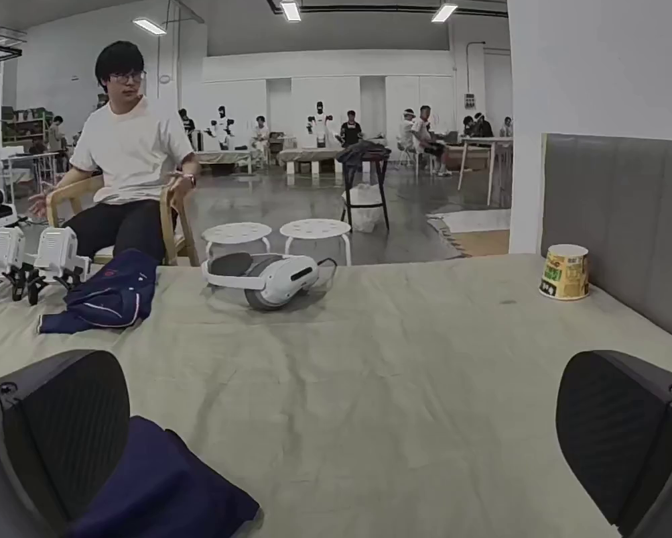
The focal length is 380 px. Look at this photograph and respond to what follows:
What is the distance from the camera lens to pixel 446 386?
58.1 cm

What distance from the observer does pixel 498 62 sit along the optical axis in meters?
6.529

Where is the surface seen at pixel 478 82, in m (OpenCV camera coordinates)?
(2.888, -3.625, 6.609)

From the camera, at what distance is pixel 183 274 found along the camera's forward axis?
106.1 cm

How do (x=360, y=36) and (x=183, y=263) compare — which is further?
(x=360, y=36)

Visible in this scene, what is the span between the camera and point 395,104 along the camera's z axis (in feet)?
22.097

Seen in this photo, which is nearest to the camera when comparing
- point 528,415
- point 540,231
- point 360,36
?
point 528,415

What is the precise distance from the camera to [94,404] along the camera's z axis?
7.9 cm

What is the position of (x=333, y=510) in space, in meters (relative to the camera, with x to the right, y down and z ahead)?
(-0.004, 0.273, 0.380)

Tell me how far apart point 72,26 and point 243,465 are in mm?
9895

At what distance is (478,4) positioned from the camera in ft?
20.759

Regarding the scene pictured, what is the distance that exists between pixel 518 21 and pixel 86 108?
8314 mm

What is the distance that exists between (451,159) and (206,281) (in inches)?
238.27

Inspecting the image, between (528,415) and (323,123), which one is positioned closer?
(528,415)

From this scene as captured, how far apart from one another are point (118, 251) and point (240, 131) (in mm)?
6613

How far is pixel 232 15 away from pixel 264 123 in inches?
102.93

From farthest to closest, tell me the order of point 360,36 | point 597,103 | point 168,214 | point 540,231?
point 360,36
point 168,214
point 540,231
point 597,103

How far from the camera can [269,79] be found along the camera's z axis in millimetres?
6907

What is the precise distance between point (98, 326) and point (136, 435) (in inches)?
18.06

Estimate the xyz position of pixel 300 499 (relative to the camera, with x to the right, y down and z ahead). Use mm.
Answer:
(-40, 268, 396)

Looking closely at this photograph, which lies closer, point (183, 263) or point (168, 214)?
point (168, 214)

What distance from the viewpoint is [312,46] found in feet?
22.235

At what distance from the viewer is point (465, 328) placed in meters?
0.741
